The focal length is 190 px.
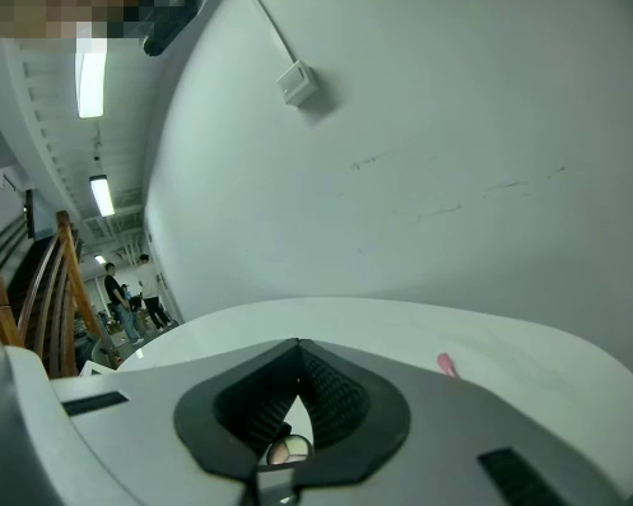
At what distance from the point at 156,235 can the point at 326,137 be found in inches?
110.44

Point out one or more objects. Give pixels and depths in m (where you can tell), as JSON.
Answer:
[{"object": "pink brush", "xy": [447, 363], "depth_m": 0.200}, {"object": "compact", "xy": [289, 446]}]

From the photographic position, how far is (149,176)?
170.4cm

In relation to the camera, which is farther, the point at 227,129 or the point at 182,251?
the point at 182,251

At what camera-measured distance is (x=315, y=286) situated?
0.601 metres

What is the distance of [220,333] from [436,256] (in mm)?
633

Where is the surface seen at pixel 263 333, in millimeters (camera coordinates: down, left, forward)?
(213, 139, 476)

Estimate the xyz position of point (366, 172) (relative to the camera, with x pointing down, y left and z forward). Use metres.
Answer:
(-0.179, -0.113, 0.407)

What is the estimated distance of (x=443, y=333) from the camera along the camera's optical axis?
0.876ft

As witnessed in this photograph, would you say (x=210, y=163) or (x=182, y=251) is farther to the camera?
(x=182, y=251)

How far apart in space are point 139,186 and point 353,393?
12.179ft

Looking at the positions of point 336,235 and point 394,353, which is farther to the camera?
point 336,235

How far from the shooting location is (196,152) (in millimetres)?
836

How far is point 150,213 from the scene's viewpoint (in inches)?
81.55

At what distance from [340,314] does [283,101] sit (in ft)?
1.986

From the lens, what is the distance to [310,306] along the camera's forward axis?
56.0 cm

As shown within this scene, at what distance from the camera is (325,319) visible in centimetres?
45.6

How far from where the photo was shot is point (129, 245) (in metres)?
3.197
